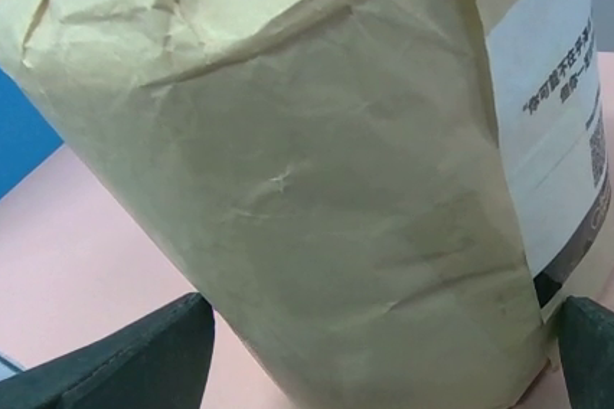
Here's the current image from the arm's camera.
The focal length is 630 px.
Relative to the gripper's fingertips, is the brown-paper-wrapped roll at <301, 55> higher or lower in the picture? higher
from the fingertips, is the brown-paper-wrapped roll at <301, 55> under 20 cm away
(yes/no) yes
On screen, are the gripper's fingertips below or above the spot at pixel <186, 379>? above
